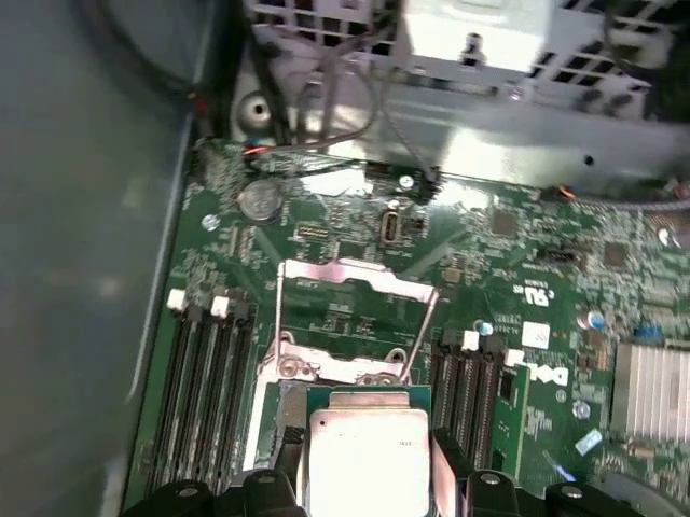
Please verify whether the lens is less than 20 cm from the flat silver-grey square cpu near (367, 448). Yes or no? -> yes
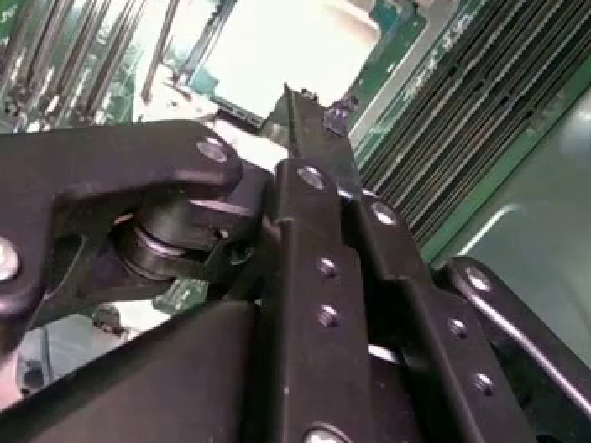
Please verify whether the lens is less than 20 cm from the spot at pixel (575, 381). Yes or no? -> yes
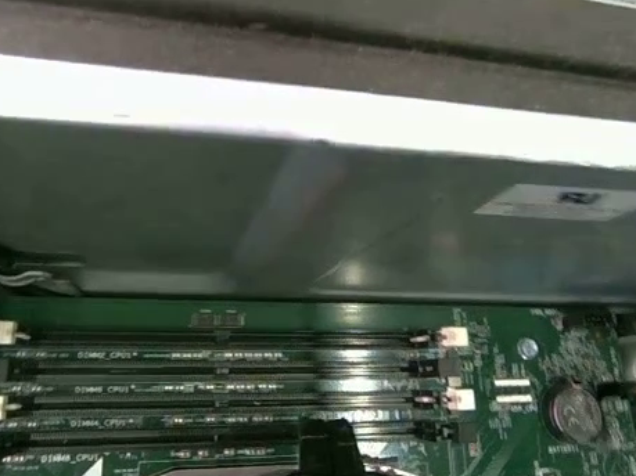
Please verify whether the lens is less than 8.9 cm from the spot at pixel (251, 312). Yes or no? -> no
